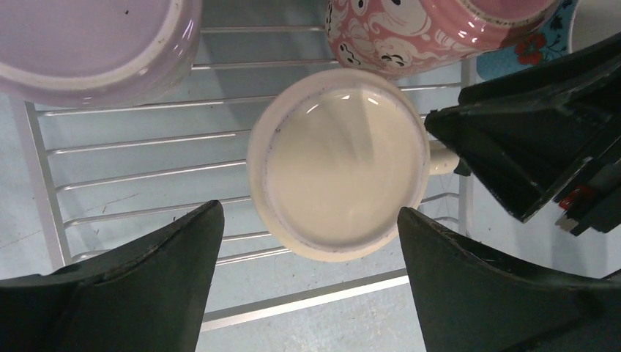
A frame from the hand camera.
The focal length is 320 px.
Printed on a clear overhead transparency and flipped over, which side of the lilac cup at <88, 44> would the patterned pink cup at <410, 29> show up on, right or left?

left

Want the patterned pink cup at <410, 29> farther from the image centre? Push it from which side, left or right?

left

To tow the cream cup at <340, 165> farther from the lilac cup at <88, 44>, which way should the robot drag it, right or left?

right

